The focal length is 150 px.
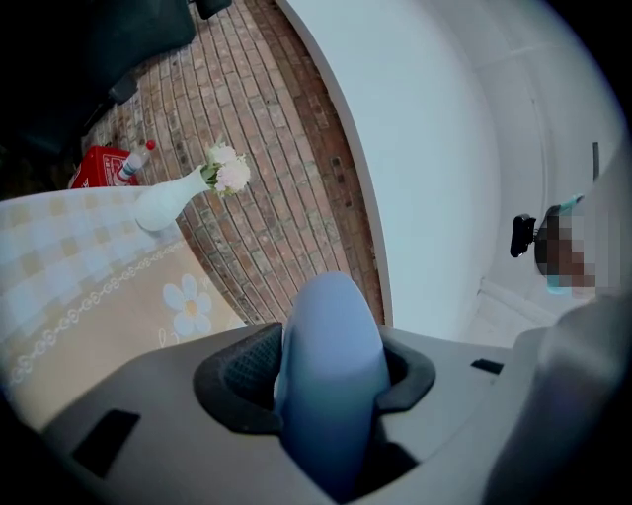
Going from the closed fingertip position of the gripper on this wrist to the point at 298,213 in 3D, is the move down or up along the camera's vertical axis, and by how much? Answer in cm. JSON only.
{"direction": "up", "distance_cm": 21.9}

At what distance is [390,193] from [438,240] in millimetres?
447

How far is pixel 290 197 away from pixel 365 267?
0.565 metres

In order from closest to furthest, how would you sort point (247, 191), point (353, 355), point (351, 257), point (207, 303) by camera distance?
1. point (353, 355)
2. point (207, 303)
3. point (247, 191)
4. point (351, 257)

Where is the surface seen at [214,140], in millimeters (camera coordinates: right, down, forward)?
(-409, -456, 465)

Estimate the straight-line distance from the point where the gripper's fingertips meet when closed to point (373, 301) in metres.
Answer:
0.976

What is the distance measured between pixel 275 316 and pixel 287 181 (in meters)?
0.693

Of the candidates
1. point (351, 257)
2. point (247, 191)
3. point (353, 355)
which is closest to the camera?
point (353, 355)

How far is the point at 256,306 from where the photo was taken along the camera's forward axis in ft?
2.402

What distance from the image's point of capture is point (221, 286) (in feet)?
2.145

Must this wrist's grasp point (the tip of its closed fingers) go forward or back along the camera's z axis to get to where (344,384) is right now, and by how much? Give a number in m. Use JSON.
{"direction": "back", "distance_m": 0.052}

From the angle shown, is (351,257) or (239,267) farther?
(351,257)

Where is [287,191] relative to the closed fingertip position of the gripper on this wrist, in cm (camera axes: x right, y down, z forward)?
(-12.0, -30.6, 50.1)

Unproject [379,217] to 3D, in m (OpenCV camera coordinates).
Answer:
(0.278, -0.140, 0.593)

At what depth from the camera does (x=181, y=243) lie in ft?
1.503

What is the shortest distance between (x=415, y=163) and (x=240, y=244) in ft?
2.814

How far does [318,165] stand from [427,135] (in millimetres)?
547

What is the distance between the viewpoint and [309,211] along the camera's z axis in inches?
26.04

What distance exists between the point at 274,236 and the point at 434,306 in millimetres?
1214

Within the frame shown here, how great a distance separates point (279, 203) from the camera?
618mm

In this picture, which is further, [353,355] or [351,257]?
[351,257]

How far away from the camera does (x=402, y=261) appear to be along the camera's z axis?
27.12 inches

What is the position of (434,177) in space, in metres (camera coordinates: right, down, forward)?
(0.584, -0.359, 0.567)

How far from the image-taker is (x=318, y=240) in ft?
2.342

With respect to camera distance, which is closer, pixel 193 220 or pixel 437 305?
pixel 193 220

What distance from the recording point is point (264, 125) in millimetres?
499

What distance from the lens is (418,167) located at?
0.538 meters
